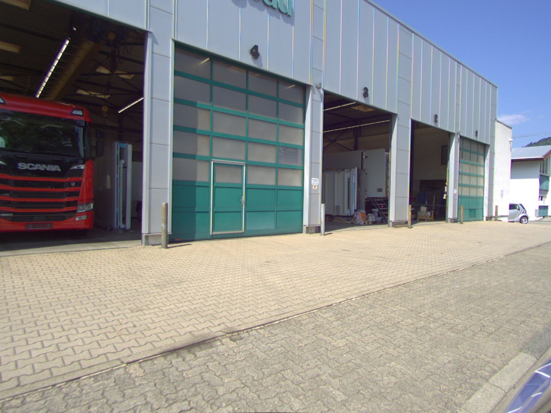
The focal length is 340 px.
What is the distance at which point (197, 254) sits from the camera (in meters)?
7.11

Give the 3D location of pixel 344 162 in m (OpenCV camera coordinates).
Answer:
(3.92, -2.39, 19.51)

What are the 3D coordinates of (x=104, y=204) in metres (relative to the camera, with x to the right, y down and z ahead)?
(-5.65, -0.05, 11.21)

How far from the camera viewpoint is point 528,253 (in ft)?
31.6

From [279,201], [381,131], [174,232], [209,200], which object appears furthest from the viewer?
[381,131]

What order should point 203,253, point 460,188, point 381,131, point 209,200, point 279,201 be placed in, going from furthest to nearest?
point 381,131 > point 460,188 > point 279,201 > point 209,200 > point 203,253

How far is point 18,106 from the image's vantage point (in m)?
7.60

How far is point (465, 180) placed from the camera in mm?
20049

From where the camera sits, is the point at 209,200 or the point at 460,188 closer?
the point at 209,200

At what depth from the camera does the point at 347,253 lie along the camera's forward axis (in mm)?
8077

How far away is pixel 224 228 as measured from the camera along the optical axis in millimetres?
9483

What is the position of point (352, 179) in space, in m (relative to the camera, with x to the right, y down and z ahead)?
(3.77, -1.28, 16.80)

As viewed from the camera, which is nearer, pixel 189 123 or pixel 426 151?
pixel 189 123

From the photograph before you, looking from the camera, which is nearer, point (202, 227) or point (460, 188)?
point (202, 227)

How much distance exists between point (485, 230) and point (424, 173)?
12.0 metres

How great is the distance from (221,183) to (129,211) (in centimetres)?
341

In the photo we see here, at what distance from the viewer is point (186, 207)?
8677 millimetres

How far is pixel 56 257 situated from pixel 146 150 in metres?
2.78

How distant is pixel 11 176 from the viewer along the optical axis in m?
7.48

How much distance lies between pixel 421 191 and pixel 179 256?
23.1m

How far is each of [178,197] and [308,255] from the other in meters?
3.54

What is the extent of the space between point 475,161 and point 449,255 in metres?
14.9

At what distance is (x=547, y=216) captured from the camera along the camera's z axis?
31.7 metres
